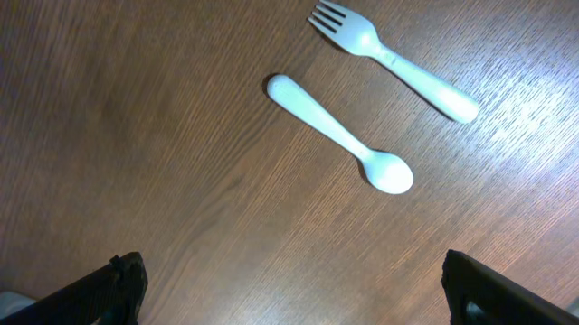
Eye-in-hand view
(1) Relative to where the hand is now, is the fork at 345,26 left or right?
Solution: right
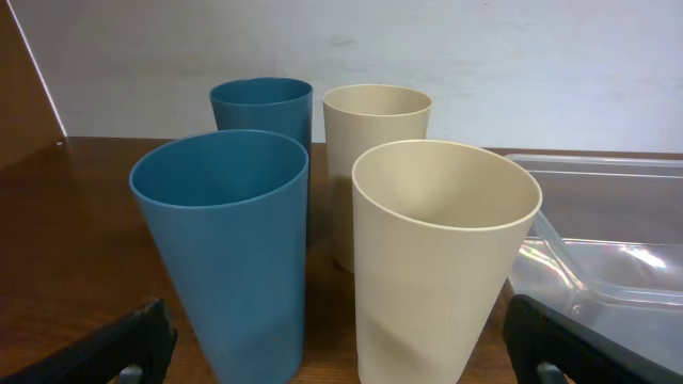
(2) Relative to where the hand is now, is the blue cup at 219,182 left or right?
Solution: left
